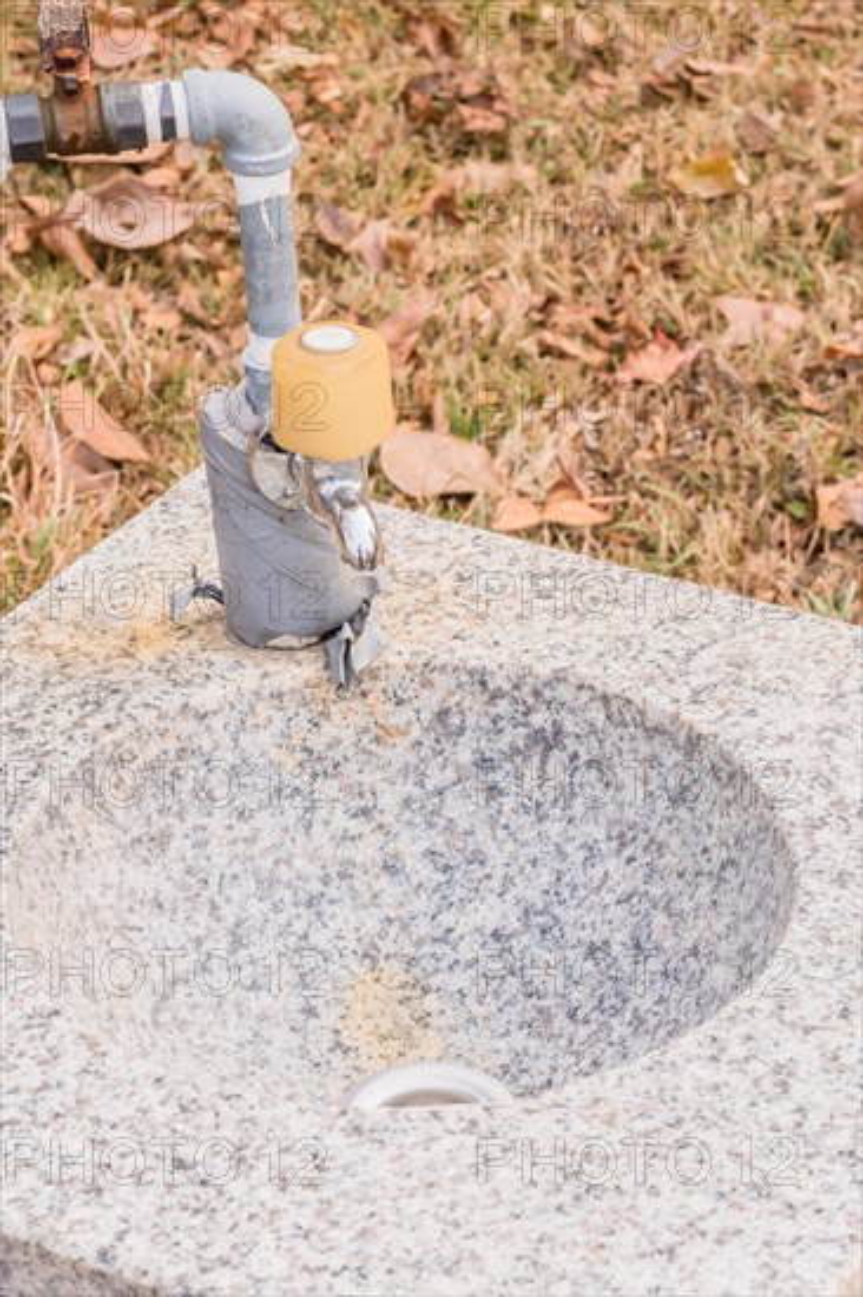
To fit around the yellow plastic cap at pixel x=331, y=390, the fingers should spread 0.2 feet.
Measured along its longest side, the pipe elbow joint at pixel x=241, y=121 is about 0.2 feet.
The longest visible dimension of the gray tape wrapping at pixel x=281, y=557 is 0.5 feet.
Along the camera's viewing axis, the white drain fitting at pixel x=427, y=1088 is 4.7 feet out.
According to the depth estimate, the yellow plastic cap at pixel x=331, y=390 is 4.3 feet from the camera.
